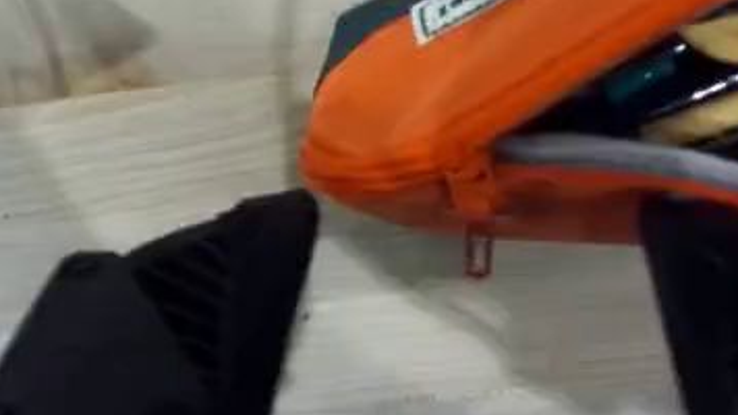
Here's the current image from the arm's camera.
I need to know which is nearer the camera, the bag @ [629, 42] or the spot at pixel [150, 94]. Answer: The bag @ [629, 42].
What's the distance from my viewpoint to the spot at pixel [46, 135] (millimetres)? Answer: About 303 millimetres.
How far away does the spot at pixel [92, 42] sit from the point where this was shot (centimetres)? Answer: About 29 centimetres.
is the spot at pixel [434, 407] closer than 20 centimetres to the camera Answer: No.
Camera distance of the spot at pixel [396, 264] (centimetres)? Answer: About 29 centimetres.
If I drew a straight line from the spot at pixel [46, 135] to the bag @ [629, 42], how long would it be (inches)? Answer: About 9 inches.
